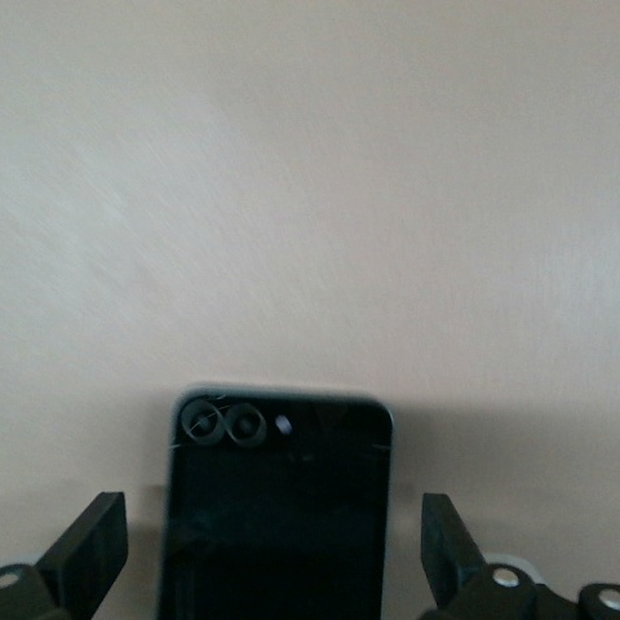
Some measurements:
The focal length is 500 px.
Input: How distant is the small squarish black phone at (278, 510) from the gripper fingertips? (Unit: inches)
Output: I'd put it at 0.3 in.
